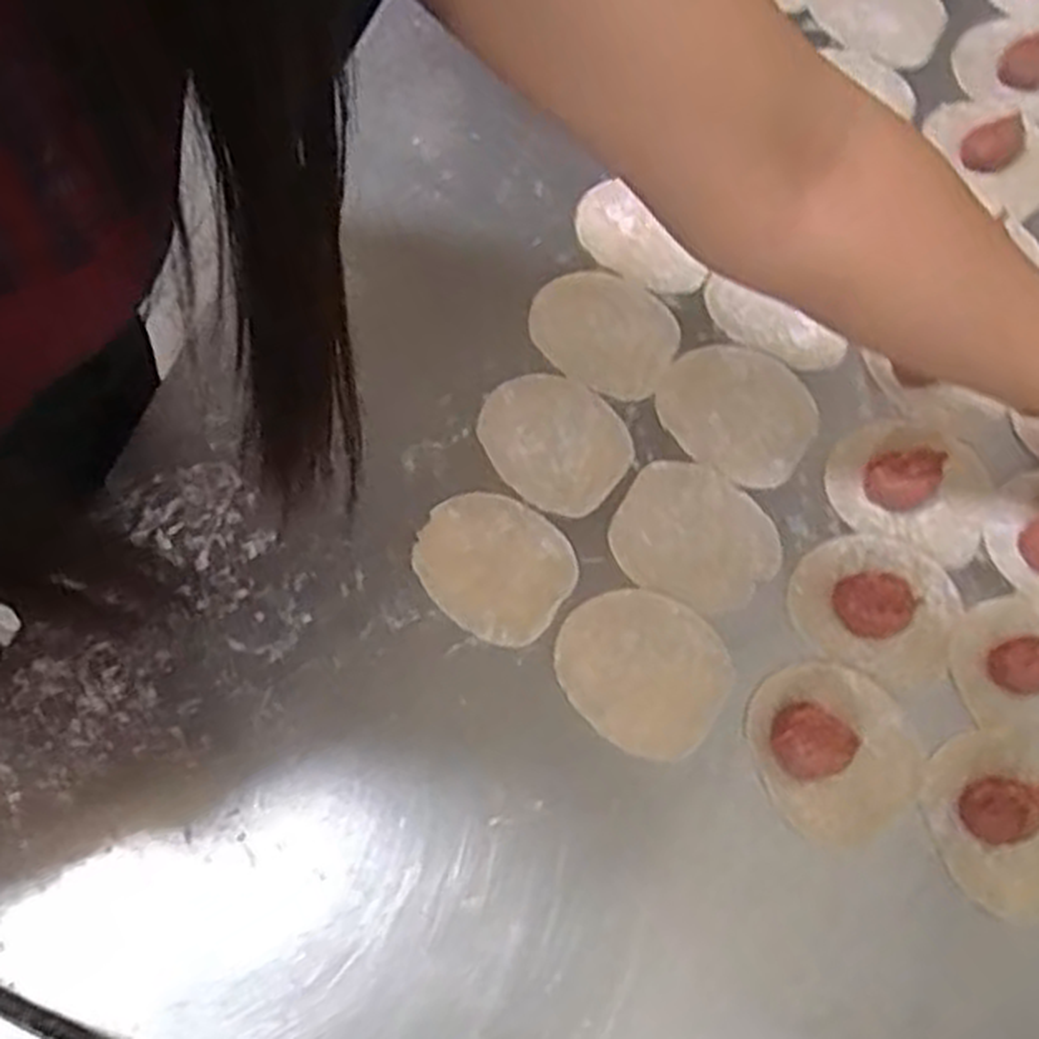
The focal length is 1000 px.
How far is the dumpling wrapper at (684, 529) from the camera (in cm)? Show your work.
Edges: (627, 489), (776, 574)
Physical size ≈ 8.7 cm
Size in pixels = √((776 − 627)² + (574 − 489)²) = 172 px
Depth = focal length × physical size ÷ size in pixels = 1000 × 8.7 ÷ 172 = 50.6 cm
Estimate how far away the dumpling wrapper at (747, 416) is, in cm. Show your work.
Edges: (666, 371), (806, 452)
Physical size ≈ 8.7 cm
Size in pixels = √((806 − 666)² + (452 − 371)²) = 162 px
Depth = focal length × physical size ÷ size in pixels = 1000 × 8.7 ÷ 162 = 53.7 cm
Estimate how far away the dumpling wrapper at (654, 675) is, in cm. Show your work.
Edges: (554, 673), (733, 673)
Physical size ≈ 8.7 cm
Size in pixels = 733 − 554 = 179 px
Depth = focal length × physical size ÷ size in pixels = 1000 × 8.7 ÷ 179 = 48.6 cm
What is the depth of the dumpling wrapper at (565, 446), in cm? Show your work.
Edges: (491, 391), (613, 491)
Physical size ≈ 8.3 cm
Size in pixels = √((613 − 491)² + (491 − 391)²) = 158 px
Depth = focal length × physical size ÷ size in pixels = 1000 × 8.3 ÷ 158 = 52.5 cm
